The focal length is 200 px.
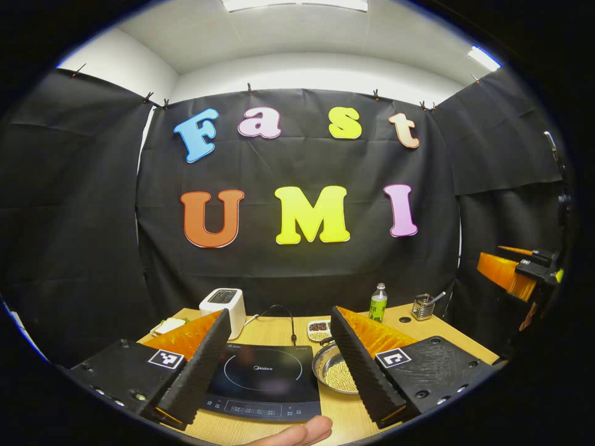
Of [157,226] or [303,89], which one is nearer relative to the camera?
[157,226]

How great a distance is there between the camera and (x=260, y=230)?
87.5cm

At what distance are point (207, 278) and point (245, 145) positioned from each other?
2.473 ft

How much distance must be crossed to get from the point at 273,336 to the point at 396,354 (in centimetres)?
66.0

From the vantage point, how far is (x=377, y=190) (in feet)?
2.99

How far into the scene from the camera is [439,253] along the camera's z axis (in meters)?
0.86

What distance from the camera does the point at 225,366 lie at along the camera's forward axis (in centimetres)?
35.3

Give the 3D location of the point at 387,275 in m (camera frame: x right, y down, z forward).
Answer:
(0.441, 0.287, 0.860)

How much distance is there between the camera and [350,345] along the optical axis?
0.09 metres

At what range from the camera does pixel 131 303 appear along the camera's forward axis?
0.58 metres

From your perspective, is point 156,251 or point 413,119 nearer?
point 156,251

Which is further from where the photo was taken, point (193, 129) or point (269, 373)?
point (193, 129)

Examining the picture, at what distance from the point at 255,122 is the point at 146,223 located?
31.95 inches

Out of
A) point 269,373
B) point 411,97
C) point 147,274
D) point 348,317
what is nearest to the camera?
point 348,317

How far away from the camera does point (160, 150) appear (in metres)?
0.83

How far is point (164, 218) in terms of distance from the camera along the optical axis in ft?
2.64

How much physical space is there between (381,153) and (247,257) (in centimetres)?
88.8

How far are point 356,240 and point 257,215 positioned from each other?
1.540ft

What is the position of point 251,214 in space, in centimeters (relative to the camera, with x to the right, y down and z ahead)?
(-20.5, -4.7, 87.7)

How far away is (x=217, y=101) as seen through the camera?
890mm

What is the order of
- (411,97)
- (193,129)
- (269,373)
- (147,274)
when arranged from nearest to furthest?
(269,373) → (147,274) → (193,129) → (411,97)

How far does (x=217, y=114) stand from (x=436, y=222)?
1359 mm

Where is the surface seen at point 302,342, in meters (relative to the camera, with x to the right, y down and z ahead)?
(0.023, 0.452, 0.551)
